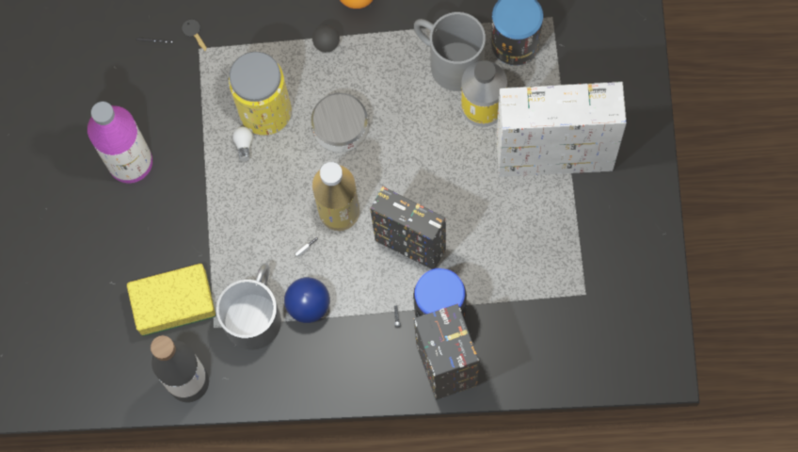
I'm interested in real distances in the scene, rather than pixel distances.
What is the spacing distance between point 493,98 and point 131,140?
1.716 feet

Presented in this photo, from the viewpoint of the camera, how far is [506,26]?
2463 millimetres

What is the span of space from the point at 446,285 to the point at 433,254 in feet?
0.185

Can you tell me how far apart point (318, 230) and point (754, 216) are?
0.986 meters

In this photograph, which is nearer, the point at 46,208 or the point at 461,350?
the point at 461,350

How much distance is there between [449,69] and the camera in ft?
8.113

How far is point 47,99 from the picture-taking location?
2.571m

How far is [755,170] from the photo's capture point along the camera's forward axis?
10.275ft

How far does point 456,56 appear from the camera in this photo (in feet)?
8.418

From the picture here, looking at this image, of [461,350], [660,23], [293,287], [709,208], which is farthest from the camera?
[709,208]

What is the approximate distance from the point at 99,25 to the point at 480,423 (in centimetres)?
98.7

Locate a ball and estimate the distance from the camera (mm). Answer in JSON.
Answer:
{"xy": [326, 38], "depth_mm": 2541}

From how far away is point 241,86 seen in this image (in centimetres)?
240.5

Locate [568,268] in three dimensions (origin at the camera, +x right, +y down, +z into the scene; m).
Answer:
(0.249, 0.063, 2.468)

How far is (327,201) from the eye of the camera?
2371 millimetres

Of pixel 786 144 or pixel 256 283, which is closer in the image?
pixel 256 283

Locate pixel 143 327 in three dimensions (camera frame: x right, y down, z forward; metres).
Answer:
(-0.367, 0.145, 2.421)

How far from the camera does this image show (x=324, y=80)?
2.565 meters
